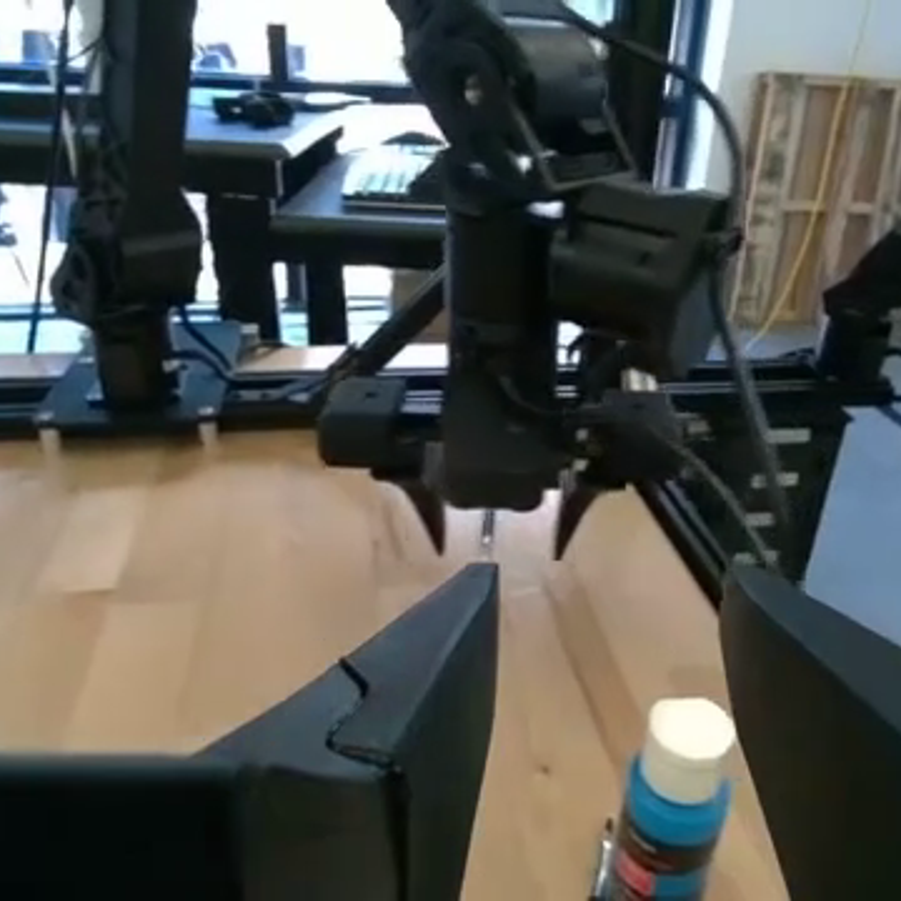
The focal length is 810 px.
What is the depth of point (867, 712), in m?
0.067
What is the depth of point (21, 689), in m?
0.377
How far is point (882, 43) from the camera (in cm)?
319.6
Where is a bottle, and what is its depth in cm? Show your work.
Position in the image: (679, 789)
Opposite edges: (627, 792), (725, 813)
Apparent size = √((725 − 627)² + (813 − 792)²) = 100 px
Actual size ≈ 3.2 cm
Distance = focal length × actual size ÷ apparent size = 810 × 3.2 ÷ 100 = 25.9 cm
